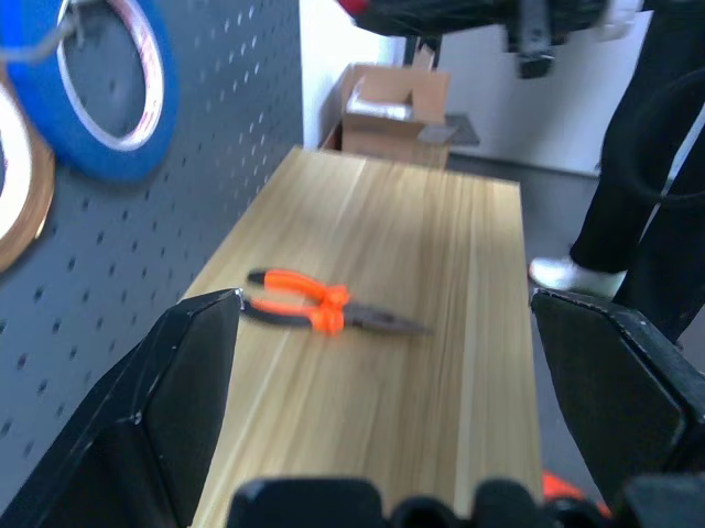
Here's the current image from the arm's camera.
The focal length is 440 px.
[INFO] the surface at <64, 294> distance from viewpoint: 23.9cm
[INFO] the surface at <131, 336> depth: 30.7cm
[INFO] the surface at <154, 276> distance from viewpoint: 32.1cm
